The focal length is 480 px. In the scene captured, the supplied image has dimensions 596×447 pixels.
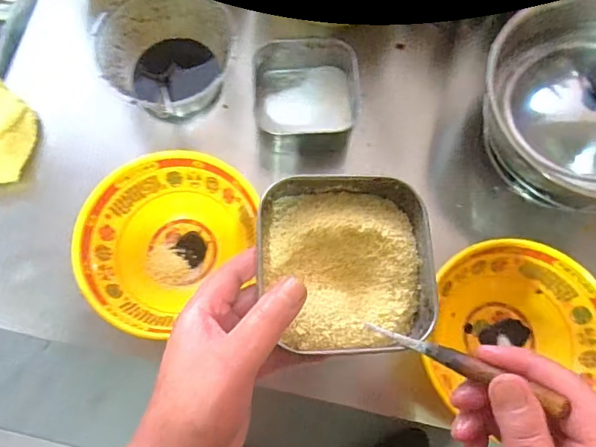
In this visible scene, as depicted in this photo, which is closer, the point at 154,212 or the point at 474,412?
the point at 474,412

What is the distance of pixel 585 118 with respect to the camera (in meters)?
0.46

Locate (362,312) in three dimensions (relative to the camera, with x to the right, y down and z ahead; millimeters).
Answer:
(41, 57, 307)

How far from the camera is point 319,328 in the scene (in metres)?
0.29

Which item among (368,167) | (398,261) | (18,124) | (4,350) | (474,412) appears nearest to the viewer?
(474,412)

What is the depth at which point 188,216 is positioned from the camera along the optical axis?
48.7 cm

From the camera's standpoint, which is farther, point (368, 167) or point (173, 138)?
point (368, 167)

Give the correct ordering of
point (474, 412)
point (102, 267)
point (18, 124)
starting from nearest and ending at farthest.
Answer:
1. point (474, 412)
2. point (102, 267)
3. point (18, 124)

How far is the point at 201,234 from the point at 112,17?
0.820 ft

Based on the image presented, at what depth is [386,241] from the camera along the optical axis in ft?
1.02

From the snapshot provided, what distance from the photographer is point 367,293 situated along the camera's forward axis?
317 millimetres

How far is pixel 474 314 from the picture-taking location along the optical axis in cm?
47.4

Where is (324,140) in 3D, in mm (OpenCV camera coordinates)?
(29, -92, 528)

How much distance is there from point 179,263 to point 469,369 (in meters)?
0.31

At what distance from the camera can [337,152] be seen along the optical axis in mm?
540

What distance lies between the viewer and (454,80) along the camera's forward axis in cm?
65.2

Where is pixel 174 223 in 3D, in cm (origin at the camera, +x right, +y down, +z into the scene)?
(-12.8, 0.0, 49.3)

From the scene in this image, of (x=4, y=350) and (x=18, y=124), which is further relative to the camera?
(x=4, y=350)

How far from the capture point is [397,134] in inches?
27.50

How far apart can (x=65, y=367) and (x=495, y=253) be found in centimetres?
119.2

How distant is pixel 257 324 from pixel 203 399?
0.05 m

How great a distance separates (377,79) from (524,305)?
370 mm

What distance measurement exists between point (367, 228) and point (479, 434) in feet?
0.44
